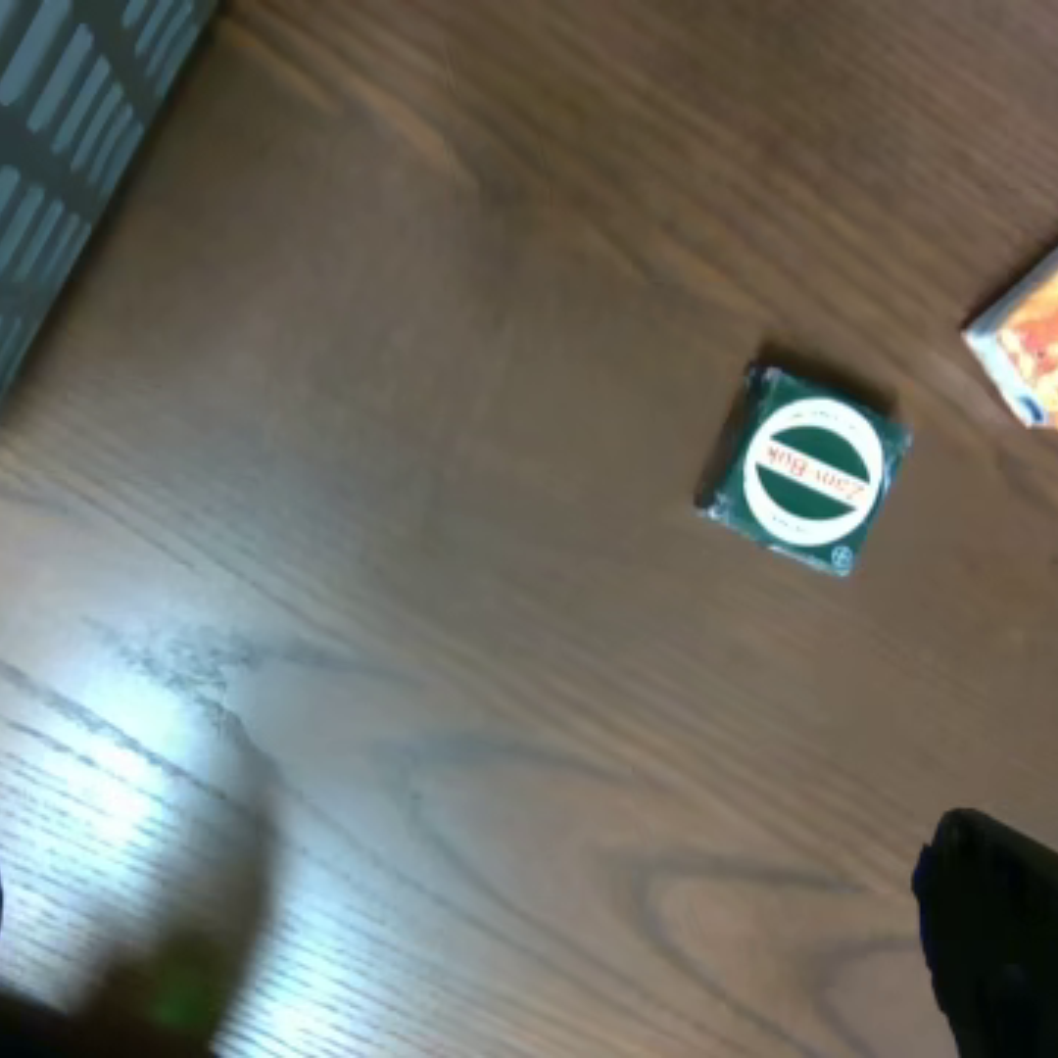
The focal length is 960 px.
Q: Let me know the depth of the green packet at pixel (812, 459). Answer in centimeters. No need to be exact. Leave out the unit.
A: 36
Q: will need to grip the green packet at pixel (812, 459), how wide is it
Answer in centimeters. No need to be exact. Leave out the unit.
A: 6
